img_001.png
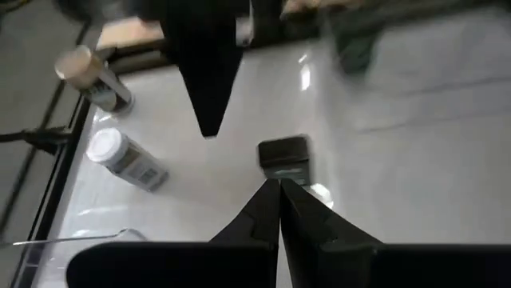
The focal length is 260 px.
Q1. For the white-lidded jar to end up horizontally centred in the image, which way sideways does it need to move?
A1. Right

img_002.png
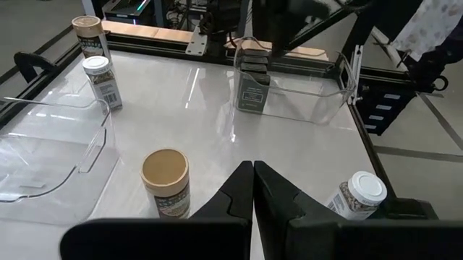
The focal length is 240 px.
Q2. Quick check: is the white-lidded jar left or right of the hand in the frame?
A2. Right

